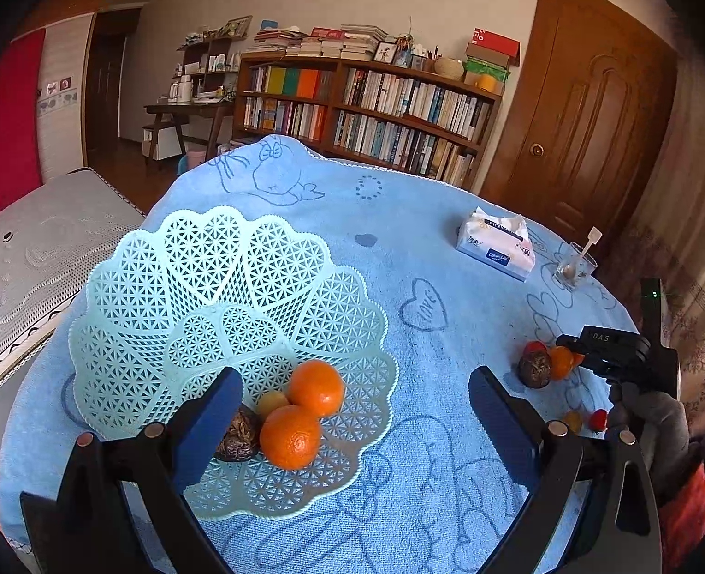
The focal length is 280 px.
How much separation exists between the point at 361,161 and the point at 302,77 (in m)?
0.698

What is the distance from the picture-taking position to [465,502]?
0.148 metres

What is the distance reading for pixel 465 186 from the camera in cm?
122.8

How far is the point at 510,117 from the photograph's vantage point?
107.8 cm

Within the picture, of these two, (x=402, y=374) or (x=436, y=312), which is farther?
(x=436, y=312)

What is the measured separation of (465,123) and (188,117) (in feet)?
8.812

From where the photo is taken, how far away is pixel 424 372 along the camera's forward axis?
9.22 inches

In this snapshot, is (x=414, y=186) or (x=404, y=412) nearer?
(x=404, y=412)

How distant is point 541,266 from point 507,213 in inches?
6.68

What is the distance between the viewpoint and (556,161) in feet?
3.467

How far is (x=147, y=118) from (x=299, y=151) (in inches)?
151.36

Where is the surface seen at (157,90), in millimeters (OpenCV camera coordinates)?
(-2371, -2400, 2197)

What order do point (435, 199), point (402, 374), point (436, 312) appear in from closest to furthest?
point (402, 374), point (436, 312), point (435, 199)

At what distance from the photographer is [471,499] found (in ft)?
0.491

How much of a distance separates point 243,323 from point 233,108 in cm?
203.5

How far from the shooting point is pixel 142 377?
144 mm

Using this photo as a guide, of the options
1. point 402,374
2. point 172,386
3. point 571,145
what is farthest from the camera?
point 571,145

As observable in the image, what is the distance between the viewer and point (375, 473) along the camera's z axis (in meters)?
0.160

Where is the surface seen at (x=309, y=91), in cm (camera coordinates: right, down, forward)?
(-25.8, -115.7, 138.4)

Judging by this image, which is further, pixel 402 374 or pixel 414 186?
pixel 414 186

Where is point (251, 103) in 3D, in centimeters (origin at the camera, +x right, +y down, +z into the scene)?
(-69.5, -126.3, 157.3)

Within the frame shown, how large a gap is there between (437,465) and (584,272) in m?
0.454

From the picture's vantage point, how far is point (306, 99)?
1384mm
